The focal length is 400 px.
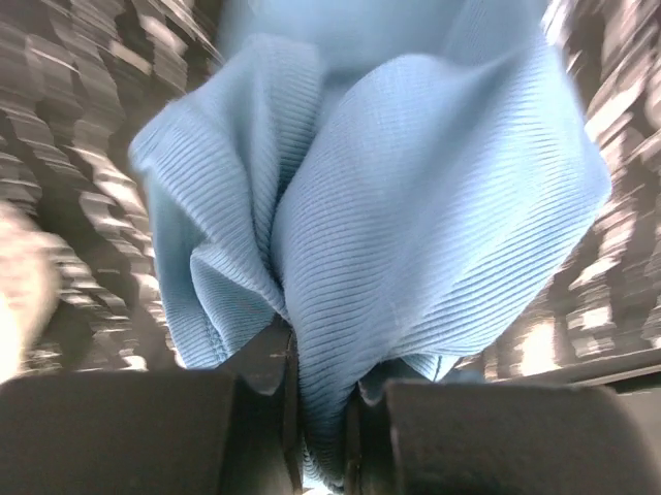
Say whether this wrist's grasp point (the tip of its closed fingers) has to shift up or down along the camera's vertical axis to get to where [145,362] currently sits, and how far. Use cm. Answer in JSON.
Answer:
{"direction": "down", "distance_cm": 5.8}

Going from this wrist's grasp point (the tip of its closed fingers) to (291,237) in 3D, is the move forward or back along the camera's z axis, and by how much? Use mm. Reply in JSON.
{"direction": "back", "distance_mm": 34}

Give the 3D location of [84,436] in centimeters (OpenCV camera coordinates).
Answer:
(-1.9, 1.4, 3.0)

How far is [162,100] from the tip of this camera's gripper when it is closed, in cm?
15.4

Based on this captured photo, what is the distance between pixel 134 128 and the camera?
22.4cm

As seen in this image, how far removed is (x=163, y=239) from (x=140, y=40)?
13.5cm

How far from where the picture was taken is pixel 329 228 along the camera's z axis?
109 millimetres

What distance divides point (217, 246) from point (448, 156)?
0.235 ft

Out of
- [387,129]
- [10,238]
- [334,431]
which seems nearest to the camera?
[334,431]

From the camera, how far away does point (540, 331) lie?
0.964 ft

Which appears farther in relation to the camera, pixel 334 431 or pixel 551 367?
pixel 551 367

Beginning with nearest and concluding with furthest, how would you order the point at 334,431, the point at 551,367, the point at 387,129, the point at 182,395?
the point at 182,395
the point at 334,431
the point at 387,129
the point at 551,367

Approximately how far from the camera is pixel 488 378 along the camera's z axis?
305mm

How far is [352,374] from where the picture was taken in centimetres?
9.5

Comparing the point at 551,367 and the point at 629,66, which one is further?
the point at 551,367

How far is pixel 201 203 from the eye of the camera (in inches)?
4.78

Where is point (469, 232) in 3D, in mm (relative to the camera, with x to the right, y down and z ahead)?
(34, -5, 100)

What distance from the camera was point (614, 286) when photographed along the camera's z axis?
0.936ft

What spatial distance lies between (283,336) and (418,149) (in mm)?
63

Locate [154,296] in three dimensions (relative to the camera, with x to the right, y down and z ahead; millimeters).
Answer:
(-115, 29, 260)

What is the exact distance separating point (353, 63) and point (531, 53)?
0.412 feet

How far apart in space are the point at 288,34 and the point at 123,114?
0.331ft

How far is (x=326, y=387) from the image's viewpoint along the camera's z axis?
3.76 inches

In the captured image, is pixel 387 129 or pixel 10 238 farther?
pixel 10 238

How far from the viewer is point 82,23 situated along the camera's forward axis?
0.672 ft

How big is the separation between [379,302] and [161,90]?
0.187 metres

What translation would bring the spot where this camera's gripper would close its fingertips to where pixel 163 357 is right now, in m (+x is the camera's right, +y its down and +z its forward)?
(-0.114, 0.054, 0.127)
